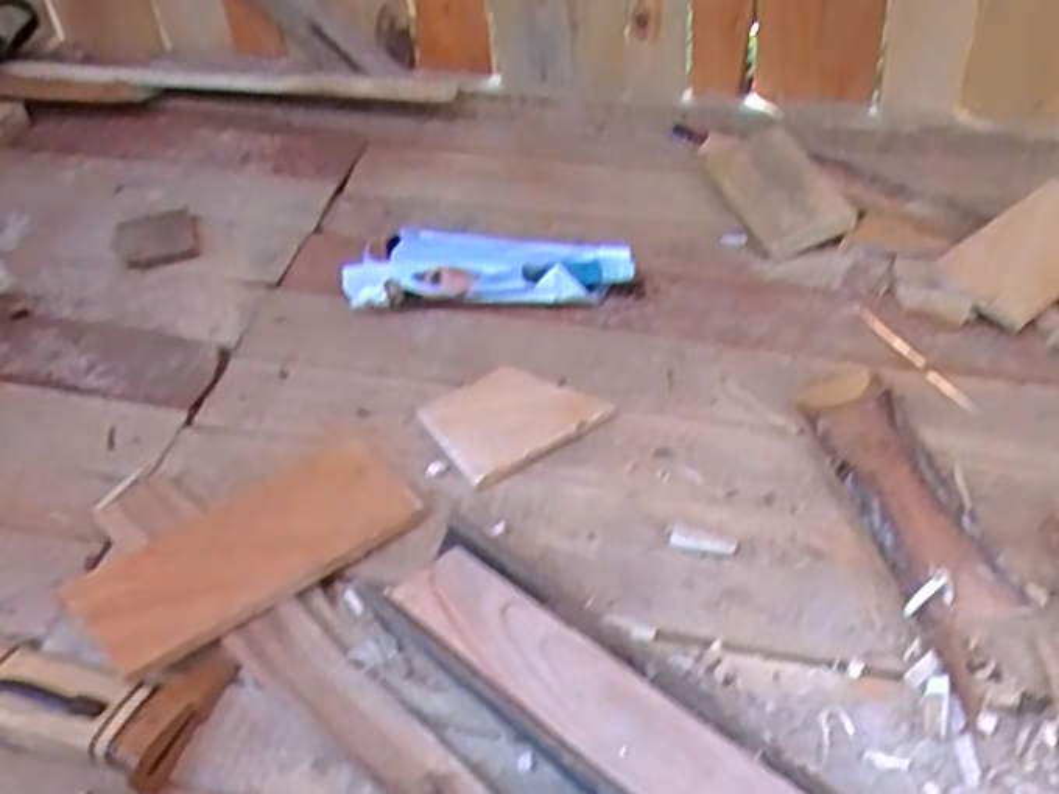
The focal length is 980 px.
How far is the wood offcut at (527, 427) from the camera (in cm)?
81.0
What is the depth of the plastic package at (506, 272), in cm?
91.9
